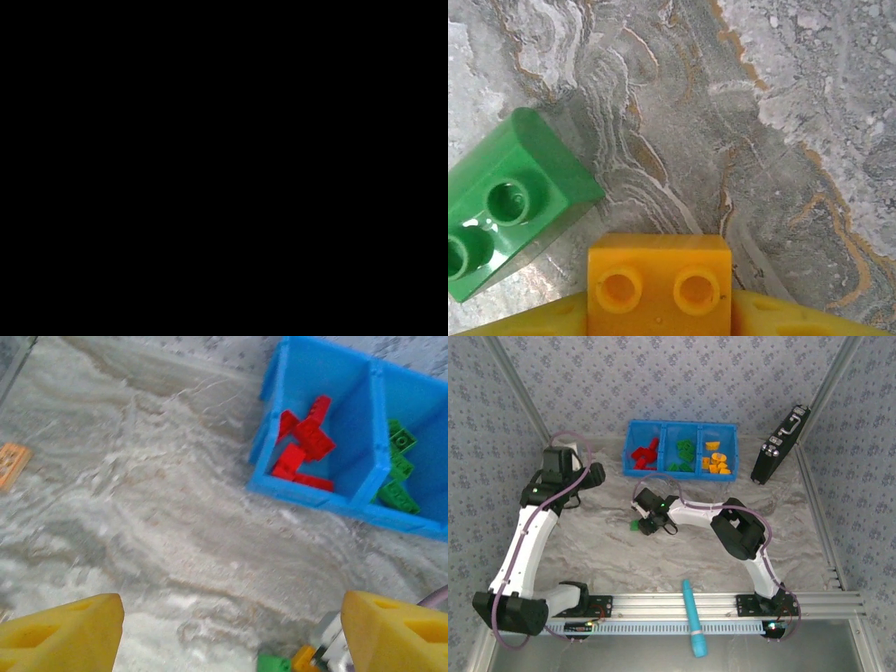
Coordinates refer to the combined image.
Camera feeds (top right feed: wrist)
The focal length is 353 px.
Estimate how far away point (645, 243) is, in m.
0.082
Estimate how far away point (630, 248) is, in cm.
7.7
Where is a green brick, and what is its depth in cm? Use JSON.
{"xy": [499, 202], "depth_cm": 6.7}
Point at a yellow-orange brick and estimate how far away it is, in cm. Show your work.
Pixel: (660, 310)
Edges: (588, 311), (731, 311)
Size in the image = 731 − 588 = 143 px
True size ≈ 3.1 cm
Distance from the camera = focal length × true size ÷ size in the image = 353 × 3.1 ÷ 143 = 7.7 cm
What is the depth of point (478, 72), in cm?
9.9
